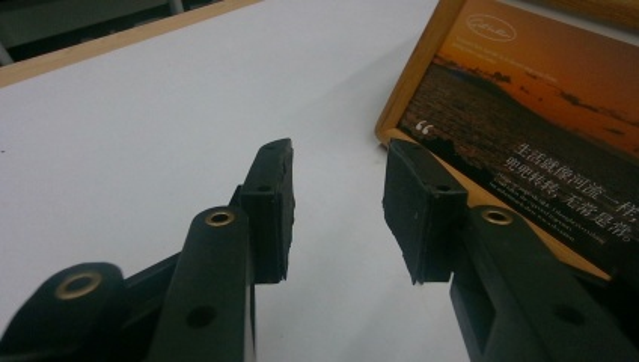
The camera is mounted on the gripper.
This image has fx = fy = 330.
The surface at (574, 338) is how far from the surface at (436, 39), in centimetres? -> 20.2
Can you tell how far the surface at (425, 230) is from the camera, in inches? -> 3.2
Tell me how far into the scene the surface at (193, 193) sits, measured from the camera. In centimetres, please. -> 21.5
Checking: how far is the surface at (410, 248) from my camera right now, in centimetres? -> 9.0
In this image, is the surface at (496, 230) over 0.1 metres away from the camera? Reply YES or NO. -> NO
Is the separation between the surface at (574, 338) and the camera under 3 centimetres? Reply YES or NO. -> NO
